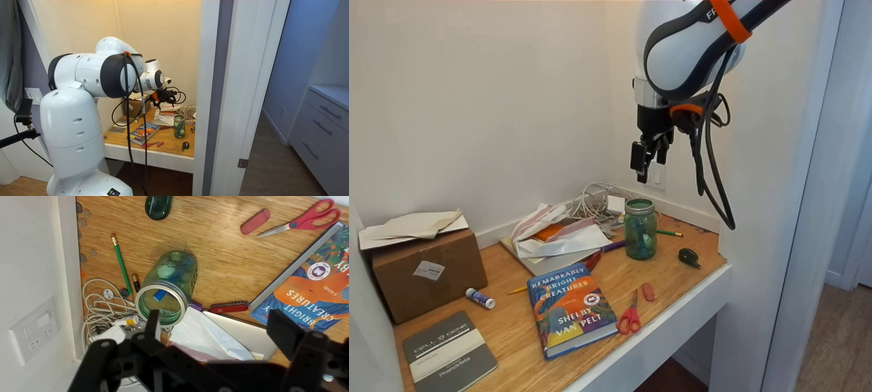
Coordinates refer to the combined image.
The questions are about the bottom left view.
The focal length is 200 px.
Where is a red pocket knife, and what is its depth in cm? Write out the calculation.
Position in the image: (230, 307)
Edge pixels: (209, 309), (249, 305)
Span in pixels = √((249 - 209)² + (309 - 305)²) = 40 px
Real span ≈ 9.3 cm
Depth = focal length · real span / span in pixels = 200 · 9.3 / 40 = 46.5 cm
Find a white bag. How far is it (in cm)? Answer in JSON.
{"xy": [207, 332], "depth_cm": 51.4}
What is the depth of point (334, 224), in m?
0.360
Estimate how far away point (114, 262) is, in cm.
50.1
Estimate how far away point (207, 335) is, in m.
0.518
